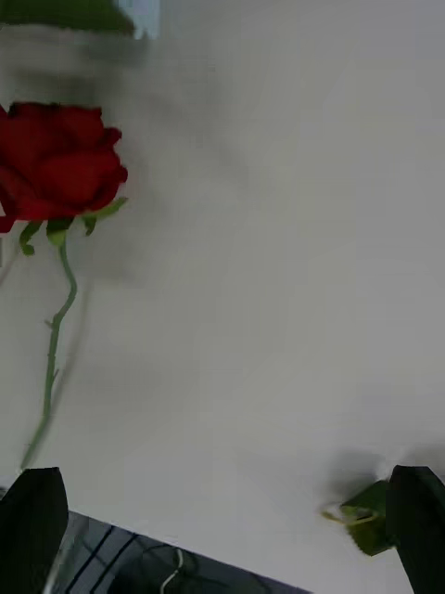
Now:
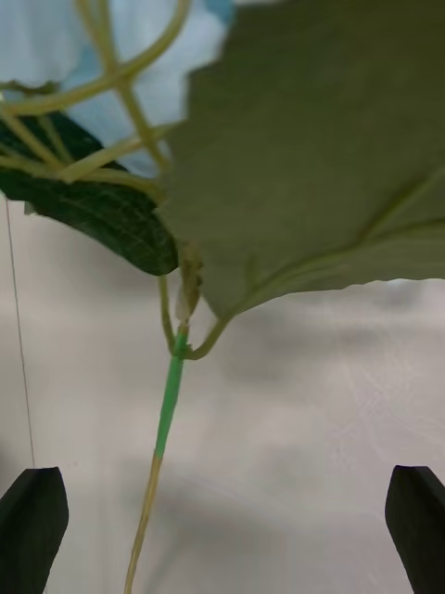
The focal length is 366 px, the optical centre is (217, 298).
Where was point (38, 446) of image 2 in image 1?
out of view
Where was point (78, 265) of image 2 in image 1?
out of view
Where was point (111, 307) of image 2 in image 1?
out of view
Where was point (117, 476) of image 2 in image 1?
out of view
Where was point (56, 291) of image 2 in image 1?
out of view
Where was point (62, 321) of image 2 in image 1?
out of view
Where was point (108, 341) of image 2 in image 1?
out of view
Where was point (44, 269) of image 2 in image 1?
out of view
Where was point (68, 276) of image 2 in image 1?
out of view
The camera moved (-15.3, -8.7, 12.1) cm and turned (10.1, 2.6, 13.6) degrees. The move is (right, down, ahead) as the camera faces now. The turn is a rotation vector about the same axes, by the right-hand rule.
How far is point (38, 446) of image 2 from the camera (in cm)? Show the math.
Same point in image 1: out of view, so can't triangulate
Estimated depth: about 14.7 cm
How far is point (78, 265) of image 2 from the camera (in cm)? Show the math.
Same point in image 1: out of view, so can't triangulate
Estimated depth: about 13.6 cm
